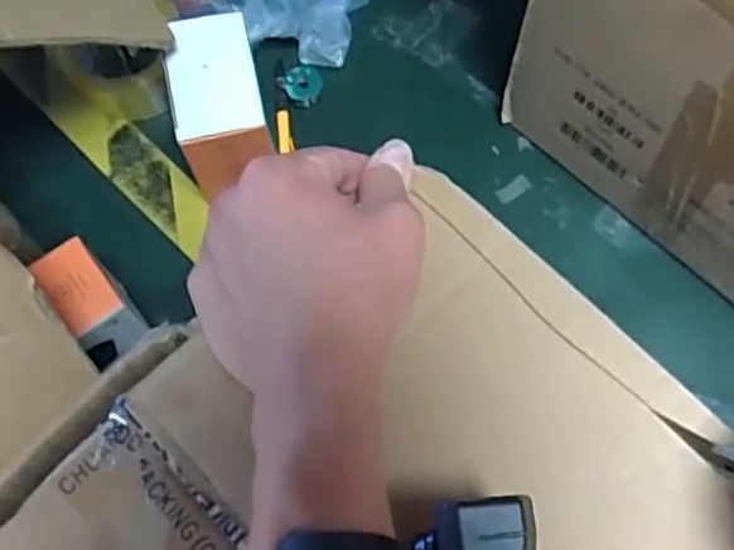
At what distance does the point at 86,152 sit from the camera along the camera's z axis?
664 millimetres

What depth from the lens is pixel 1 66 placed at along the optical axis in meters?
0.684

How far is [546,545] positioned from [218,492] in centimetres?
13.6

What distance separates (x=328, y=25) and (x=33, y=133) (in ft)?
0.887

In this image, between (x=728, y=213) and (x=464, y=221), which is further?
(x=728, y=213)

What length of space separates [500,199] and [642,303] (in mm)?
141

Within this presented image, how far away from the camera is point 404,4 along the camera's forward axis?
27.84 inches

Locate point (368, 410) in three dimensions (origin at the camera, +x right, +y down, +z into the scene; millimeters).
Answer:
(1, 50, 286)

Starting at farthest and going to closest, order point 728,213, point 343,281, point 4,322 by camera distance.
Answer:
1. point 728,213
2. point 4,322
3. point 343,281

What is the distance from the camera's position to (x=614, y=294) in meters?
0.625

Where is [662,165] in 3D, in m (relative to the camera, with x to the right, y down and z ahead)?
(0.209, -0.077, 0.549)

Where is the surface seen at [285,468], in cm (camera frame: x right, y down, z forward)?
(-2.8, 6.6, 26.7)

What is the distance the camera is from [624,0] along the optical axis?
461mm

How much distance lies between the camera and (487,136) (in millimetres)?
666

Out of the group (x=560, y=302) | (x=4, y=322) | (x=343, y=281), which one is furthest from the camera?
(x=4, y=322)

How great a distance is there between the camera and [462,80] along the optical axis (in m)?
0.685

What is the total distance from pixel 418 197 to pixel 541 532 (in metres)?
0.155

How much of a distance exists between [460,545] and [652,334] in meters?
0.410

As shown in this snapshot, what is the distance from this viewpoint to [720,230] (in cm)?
55.4

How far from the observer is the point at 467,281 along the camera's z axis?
35.0cm

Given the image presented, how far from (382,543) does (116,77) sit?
49.0 centimetres

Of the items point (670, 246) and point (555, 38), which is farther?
point (670, 246)

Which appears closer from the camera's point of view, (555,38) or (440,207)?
(440,207)
